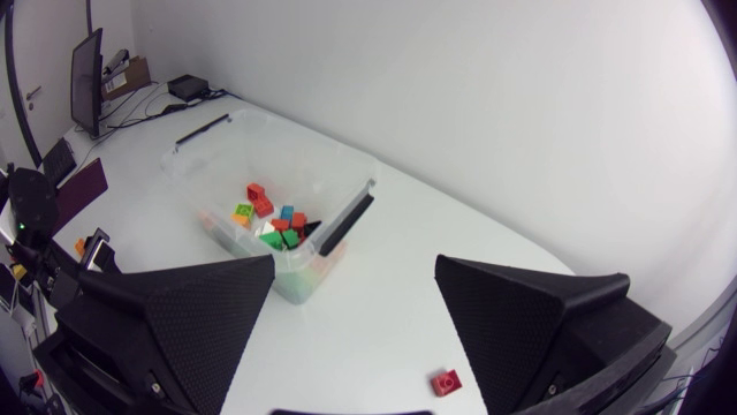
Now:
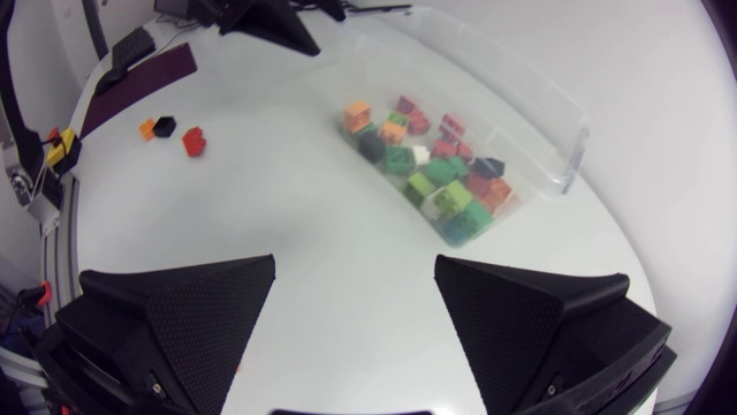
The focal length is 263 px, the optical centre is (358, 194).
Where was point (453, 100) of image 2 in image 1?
[216, 214]
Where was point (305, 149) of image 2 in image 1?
[183, 249]
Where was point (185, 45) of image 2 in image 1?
[98, 161]
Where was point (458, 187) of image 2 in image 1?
hidden
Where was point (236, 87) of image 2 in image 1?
[135, 202]
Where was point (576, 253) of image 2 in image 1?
hidden
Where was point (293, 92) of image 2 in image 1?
[173, 201]
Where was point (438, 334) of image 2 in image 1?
[292, 374]
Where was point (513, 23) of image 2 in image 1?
[348, 77]
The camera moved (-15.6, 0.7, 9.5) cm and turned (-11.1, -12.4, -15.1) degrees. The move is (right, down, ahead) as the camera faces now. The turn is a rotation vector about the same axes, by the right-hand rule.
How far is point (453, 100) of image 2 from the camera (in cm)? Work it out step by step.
Same point in image 1: (216, 214)
Lens distortion: too large to triangulate
Estimated depth: about 17.4 cm
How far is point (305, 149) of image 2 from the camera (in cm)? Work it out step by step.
Same point in image 1: (183, 249)
Lens distortion: too large to triangulate
Estimated depth: about 36.0 cm
